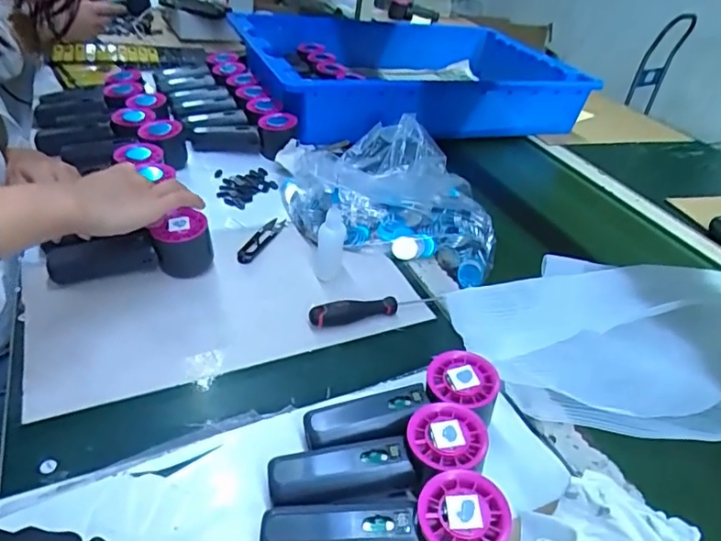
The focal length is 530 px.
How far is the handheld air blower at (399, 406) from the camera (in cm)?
41.9
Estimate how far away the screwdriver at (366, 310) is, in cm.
53.7
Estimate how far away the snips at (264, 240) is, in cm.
62.5
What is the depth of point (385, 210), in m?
0.626
